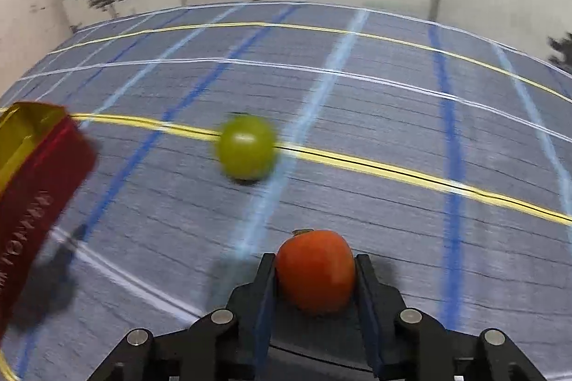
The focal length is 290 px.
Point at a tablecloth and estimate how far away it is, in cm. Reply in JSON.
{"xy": [410, 115], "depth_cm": 20.1}
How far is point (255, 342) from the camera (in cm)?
7.0
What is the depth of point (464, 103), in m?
0.216
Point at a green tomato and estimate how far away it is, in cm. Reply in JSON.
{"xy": [245, 147], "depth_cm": 14.1}
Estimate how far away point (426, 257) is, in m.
0.132
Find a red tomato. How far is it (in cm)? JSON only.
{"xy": [316, 269], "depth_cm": 9.8}
